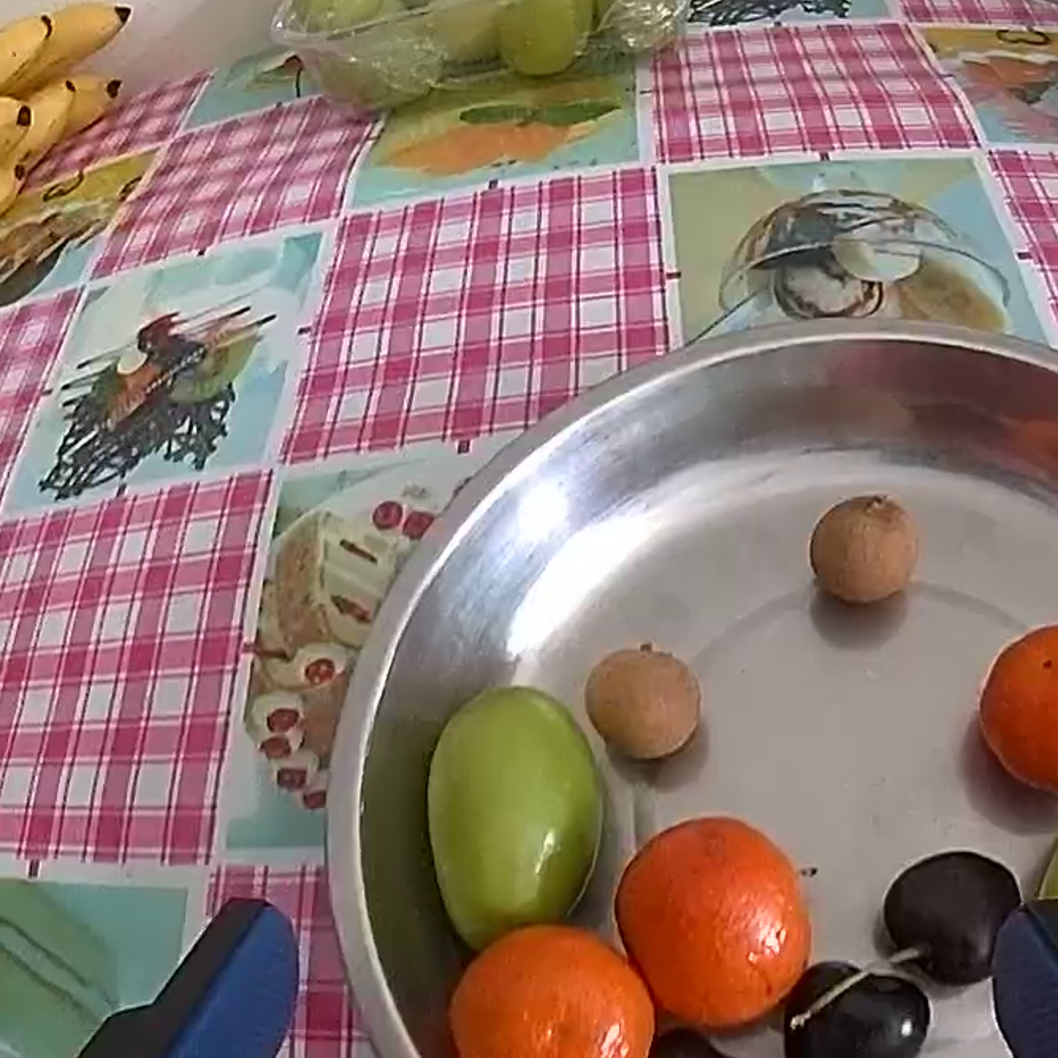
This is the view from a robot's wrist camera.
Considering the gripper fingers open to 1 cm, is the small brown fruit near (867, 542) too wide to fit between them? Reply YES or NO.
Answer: YES
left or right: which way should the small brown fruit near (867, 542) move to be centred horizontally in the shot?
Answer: left
